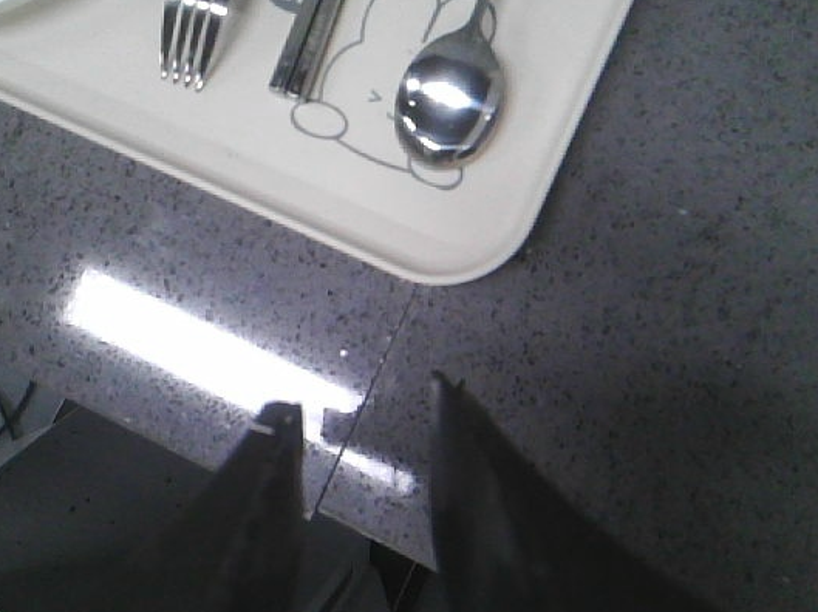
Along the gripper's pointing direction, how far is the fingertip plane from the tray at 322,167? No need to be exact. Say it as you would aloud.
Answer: seventeen centimetres
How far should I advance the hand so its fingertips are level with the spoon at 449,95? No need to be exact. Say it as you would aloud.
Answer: seventeen centimetres
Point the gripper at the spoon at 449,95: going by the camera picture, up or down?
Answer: up
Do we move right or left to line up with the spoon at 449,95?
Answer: right
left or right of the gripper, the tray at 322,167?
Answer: left
